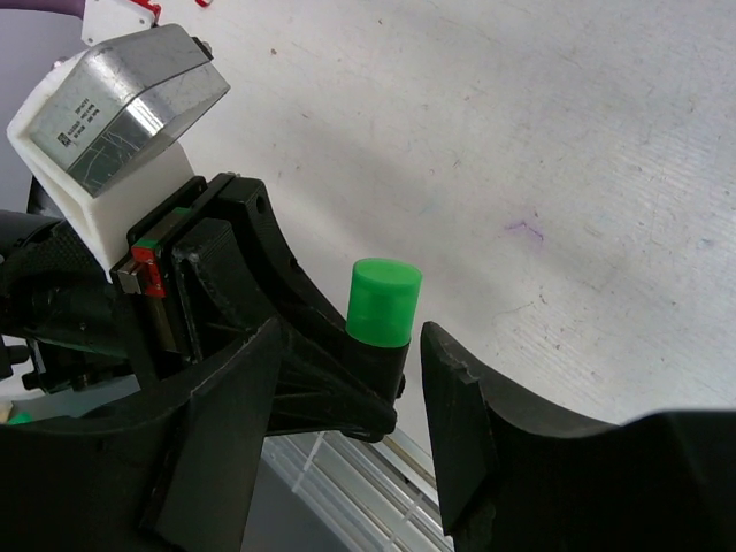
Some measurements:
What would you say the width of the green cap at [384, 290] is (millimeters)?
26 mm.

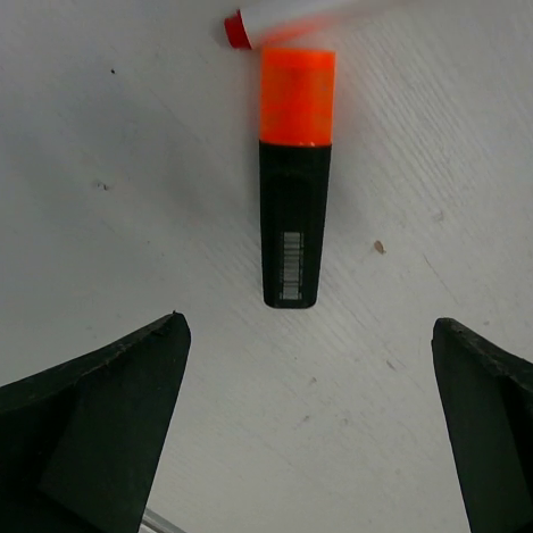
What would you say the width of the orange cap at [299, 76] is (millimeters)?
26 mm.

